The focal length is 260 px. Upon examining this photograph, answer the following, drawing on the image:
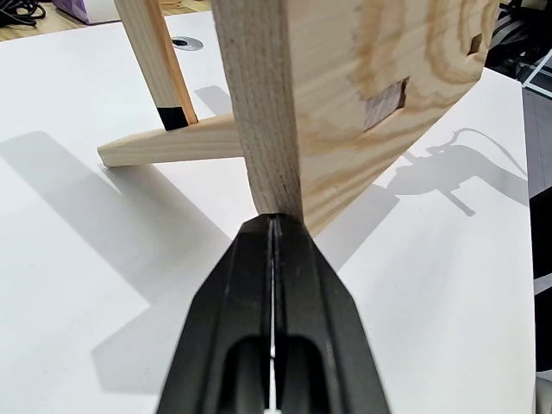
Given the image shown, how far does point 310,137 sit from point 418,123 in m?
0.096

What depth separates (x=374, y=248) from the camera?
24.4 cm

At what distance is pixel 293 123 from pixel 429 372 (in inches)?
7.79

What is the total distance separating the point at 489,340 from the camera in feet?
0.671

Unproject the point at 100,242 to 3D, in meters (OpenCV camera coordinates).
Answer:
(-0.130, 0.021, 0.195)

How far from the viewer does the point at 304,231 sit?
0.253 feet

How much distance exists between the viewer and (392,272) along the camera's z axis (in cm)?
23.1

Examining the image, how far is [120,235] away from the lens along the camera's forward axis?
203 mm

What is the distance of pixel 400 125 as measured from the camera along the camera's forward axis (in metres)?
0.129

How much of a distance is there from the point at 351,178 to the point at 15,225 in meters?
0.236

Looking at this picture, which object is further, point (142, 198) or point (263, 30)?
point (142, 198)

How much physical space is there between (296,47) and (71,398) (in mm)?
190

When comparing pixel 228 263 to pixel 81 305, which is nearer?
pixel 228 263

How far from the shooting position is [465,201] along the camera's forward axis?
1.058 ft

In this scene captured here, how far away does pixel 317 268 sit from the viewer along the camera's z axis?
0.218 feet

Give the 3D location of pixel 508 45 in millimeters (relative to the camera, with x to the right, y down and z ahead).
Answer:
(193, -139, 211)

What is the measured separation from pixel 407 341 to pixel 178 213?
206mm

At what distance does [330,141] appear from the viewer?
9.1cm

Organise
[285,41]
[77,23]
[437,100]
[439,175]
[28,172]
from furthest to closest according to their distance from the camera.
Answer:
[77,23] > [439,175] > [28,172] > [437,100] > [285,41]

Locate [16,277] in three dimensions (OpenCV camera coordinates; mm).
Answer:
(-165, 41, 166)

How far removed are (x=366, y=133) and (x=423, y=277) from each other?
7.19 inches

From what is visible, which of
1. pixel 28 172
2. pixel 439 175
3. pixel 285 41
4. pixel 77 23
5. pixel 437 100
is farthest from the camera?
pixel 77 23

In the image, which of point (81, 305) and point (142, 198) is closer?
point (81, 305)
